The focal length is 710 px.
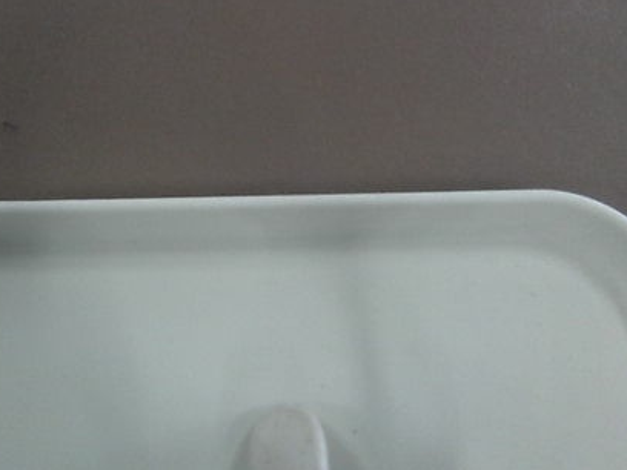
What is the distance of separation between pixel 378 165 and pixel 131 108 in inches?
2.70

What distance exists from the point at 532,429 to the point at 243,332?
0.238 ft

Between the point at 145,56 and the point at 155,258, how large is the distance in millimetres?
58

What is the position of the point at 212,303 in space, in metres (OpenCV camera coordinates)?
(-0.025, 0.017, 0.178)

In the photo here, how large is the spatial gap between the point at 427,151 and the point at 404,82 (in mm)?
21

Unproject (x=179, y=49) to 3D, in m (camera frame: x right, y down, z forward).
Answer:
(-0.037, -0.051, 0.195)

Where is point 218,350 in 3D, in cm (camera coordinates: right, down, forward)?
(-2.3, 2.8, 17.5)

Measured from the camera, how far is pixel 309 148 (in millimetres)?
190

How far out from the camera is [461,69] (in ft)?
0.649

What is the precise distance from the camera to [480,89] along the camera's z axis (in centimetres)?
19.7

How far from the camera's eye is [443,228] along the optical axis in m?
0.182

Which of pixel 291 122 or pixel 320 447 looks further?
pixel 291 122

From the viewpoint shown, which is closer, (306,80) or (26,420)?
(26,420)

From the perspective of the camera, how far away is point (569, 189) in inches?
7.53

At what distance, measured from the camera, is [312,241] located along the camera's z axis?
0.181 meters

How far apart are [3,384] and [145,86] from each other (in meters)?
0.085

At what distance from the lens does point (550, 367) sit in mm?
179

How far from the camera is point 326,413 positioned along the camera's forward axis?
17.3cm

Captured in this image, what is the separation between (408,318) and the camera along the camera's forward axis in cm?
18.0

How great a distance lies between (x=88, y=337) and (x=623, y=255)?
0.134 metres

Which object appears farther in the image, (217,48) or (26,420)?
(217,48)
